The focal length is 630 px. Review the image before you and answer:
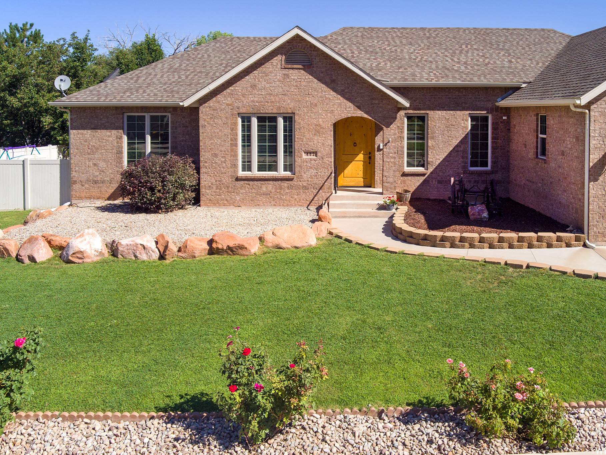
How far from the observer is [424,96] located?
1893 cm

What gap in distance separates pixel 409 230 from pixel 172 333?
6.50 meters

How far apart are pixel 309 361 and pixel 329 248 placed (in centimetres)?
679

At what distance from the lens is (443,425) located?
21.8 ft

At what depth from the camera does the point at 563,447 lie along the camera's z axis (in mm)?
6264

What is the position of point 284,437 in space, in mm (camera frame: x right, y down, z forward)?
(-194, 2163, 6455)

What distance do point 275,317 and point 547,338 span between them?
3907mm

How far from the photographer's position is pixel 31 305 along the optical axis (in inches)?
410

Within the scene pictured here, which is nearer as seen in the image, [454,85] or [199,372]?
[199,372]

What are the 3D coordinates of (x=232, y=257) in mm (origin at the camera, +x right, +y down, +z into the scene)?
(-1469, 621, 13096)

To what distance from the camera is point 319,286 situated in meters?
11.0

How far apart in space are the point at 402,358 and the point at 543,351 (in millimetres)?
1874

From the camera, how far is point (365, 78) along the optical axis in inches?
673

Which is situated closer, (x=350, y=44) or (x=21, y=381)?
(x=21, y=381)

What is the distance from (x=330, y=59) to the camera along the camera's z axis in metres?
17.2

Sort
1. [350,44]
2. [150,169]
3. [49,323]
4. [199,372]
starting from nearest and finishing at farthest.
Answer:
1. [199,372]
2. [49,323]
3. [150,169]
4. [350,44]

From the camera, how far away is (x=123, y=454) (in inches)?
245

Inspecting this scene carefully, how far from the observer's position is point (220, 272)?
12.0m

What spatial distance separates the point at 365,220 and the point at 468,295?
6.27 m

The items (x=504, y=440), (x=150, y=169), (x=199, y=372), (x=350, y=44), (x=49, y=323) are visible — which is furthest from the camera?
(x=350, y=44)

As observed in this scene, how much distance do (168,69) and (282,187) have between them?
630 centimetres

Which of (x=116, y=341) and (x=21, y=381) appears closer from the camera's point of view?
(x=21, y=381)

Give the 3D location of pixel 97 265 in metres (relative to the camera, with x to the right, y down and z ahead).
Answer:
(-4.22, 0.79, 12.80)
